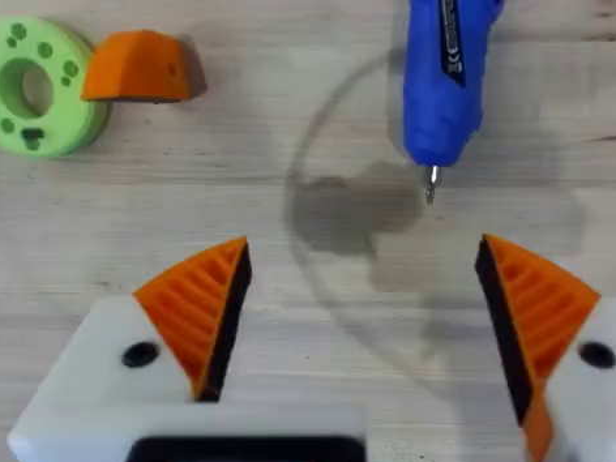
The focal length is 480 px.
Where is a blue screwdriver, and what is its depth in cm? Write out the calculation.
Position in the image: (445, 78)
Opposite edges: (403, 96), (481, 102)
Span in the image = sqrt((481 - 403)^2 + (102 - 96)^2) = 78 px
Real span: about 4.5 cm
Distance from the camera = focal length * real span / span in the image = 480 * 4.5 / 78 = 27.7 cm
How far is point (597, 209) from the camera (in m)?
0.320
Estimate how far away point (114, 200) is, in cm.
34.1
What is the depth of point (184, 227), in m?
0.343
